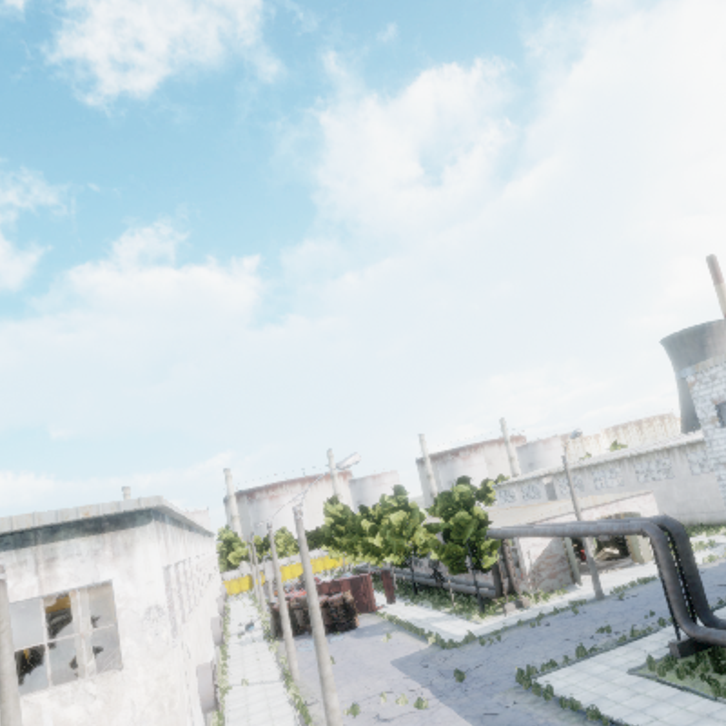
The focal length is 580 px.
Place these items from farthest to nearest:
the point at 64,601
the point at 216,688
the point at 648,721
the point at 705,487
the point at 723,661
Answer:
the point at 705,487, the point at 64,601, the point at 216,688, the point at 723,661, the point at 648,721

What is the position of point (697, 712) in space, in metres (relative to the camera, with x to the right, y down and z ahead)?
(10.47, 10.95, 16.24)

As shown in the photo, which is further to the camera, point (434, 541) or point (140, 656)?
point (434, 541)

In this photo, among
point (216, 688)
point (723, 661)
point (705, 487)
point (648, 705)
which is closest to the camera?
point (648, 705)

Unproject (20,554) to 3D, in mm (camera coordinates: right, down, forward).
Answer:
(-9761, 5701, 18198)

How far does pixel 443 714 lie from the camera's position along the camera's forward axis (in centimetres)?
2182

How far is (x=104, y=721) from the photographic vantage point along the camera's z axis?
1728 centimetres

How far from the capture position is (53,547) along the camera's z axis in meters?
18.4

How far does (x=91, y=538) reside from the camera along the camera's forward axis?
18.6m

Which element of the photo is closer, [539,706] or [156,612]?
[156,612]

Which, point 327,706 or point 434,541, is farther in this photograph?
point 434,541

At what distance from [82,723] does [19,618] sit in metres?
21.6

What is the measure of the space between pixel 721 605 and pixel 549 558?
15.1m

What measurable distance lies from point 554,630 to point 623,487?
37.2m

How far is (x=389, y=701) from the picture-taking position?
2503 cm

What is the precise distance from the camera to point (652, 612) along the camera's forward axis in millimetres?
27144

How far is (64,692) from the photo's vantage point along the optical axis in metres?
17.3

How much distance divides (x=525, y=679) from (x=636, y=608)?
10894 mm

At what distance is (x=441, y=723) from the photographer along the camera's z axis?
826 inches

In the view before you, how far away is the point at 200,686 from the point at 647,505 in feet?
113

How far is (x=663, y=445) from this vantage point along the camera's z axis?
55.5 metres

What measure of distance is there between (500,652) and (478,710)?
23.8ft

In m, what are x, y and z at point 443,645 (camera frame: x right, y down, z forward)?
(4.69, 15.96, 31.38)
